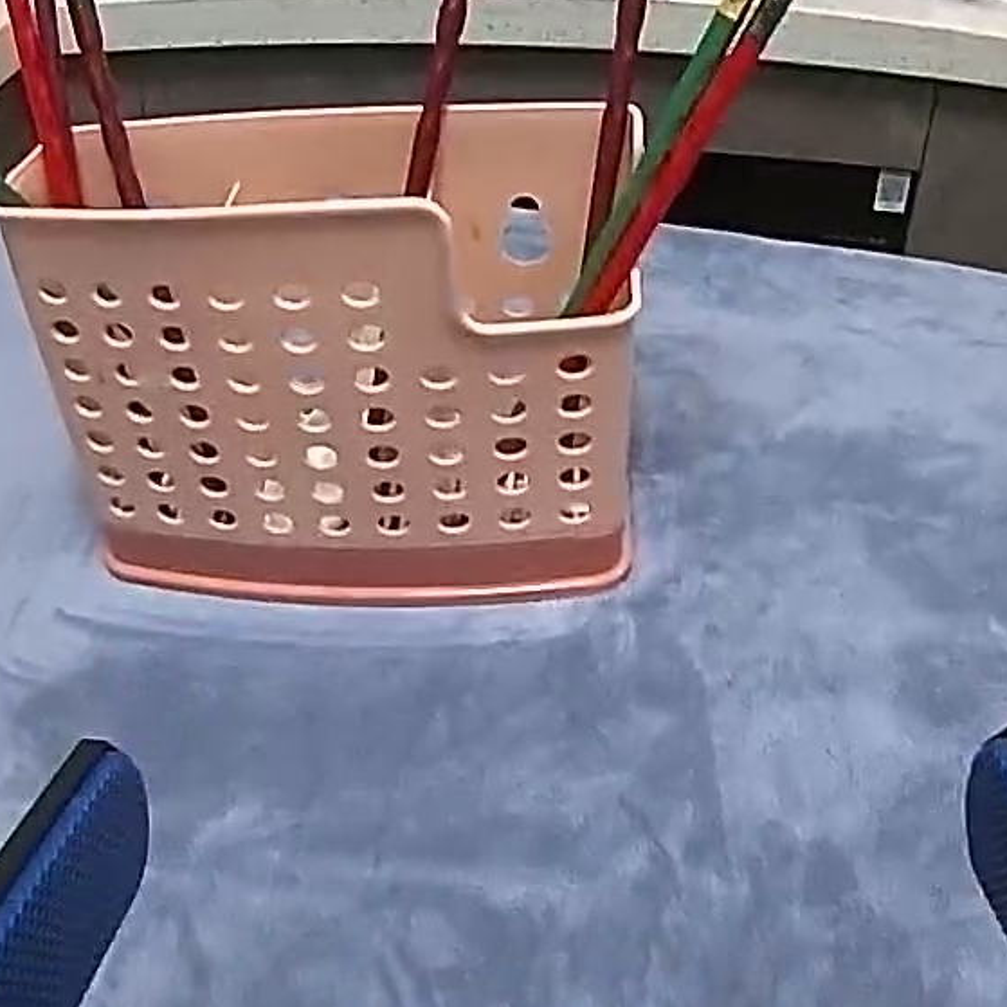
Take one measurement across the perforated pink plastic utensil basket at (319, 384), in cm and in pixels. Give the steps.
Actual size ≈ 16.0 cm
Edges: (310, 111), (332, 602)
Size in pixels = sqrt((332 - 310)^2 + (602 - 111)^2) = 491 px
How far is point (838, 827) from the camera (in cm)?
29.4
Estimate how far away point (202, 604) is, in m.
0.363
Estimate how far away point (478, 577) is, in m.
0.366
